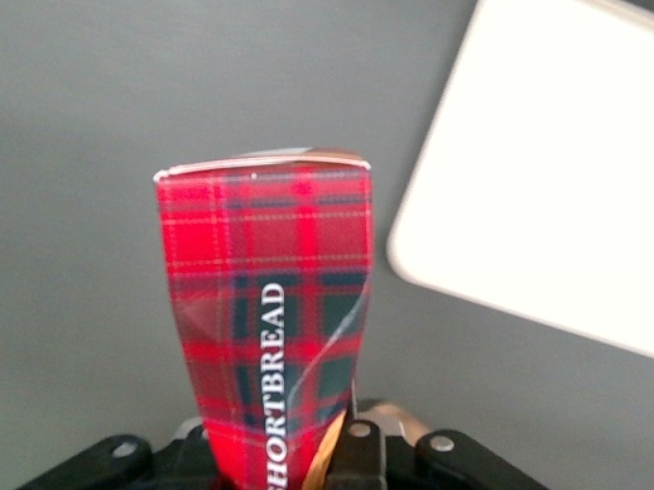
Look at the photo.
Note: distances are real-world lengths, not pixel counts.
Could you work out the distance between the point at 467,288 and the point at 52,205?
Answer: 14.2 inches
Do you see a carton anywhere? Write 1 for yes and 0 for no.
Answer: 1
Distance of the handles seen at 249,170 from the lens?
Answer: No handles in view, so I can't say.
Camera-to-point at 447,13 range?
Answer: 14.9 inches
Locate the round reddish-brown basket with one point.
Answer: No round reddish-brown basket in view, so I can't say.
